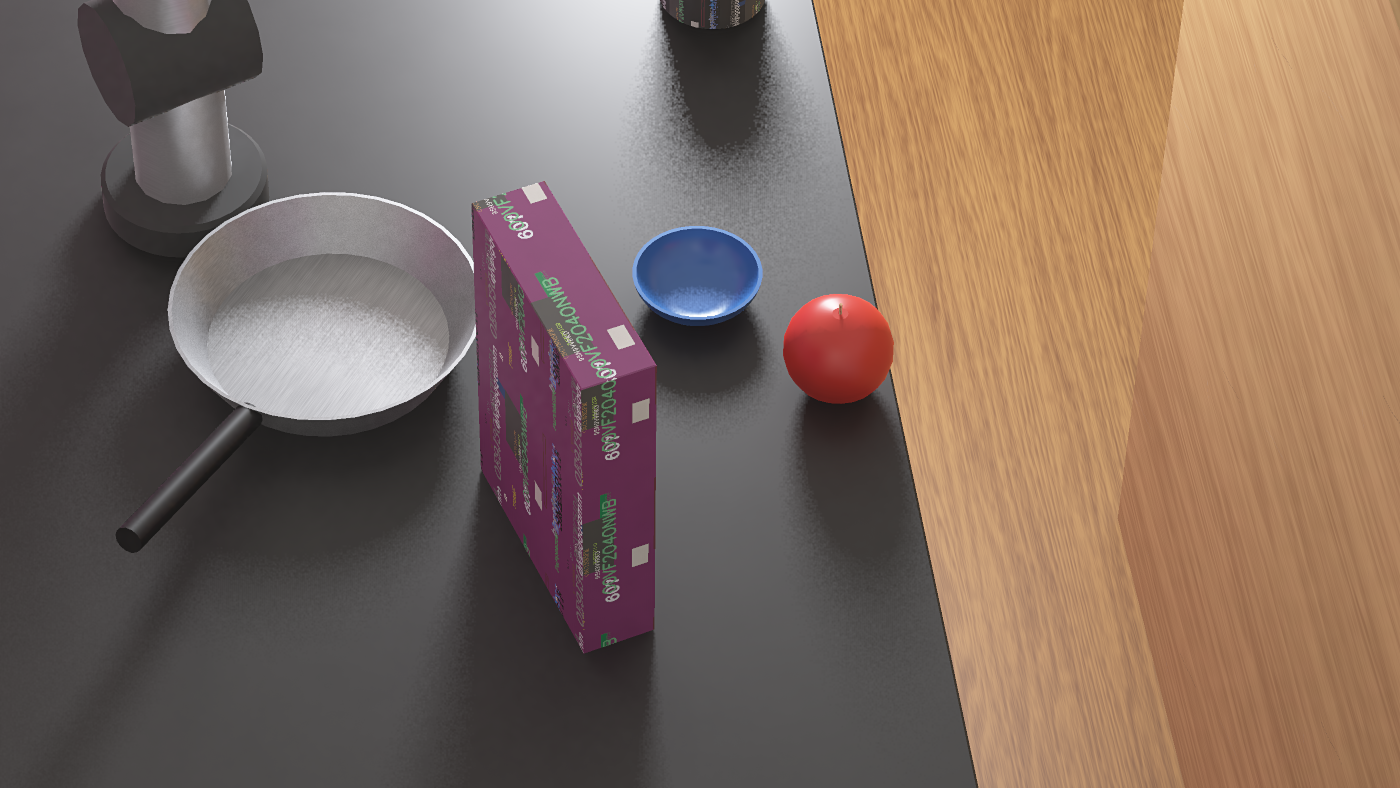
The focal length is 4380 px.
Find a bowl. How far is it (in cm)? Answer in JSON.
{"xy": [697, 275], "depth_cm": 341.8}
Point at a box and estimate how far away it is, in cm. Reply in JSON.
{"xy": [566, 415], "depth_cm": 301.1}
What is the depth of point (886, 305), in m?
4.58
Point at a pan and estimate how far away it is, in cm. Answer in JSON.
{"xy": [313, 326], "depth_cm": 337.6}
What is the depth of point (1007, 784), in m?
4.16
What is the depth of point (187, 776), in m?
3.09
